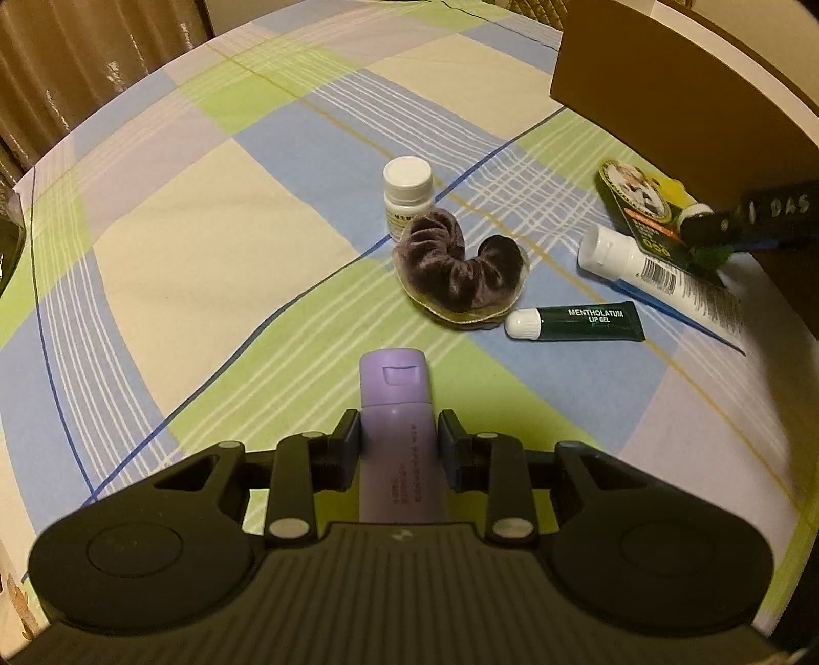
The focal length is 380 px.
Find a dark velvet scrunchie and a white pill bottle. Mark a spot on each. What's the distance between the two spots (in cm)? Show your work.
Dark velvet scrunchie: at (458, 269), depth ≈ 16.6 cm
White pill bottle: at (408, 192), depth ≈ 18.0 cm
Difference in the image plane ≈ 4.6 cm
Depth difference = 18.0 - 16.6 = 1.4 cm
Total distance = √(difference in the image plane² + depth difference²) = √(4.6² + 1.4²) = 4.8 cm
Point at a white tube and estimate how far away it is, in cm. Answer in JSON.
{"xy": [650, 266], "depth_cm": 17.7}
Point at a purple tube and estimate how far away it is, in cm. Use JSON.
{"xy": [394, 389], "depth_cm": 14.3}
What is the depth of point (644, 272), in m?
0.177
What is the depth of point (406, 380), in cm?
14.4
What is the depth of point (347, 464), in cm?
10.7
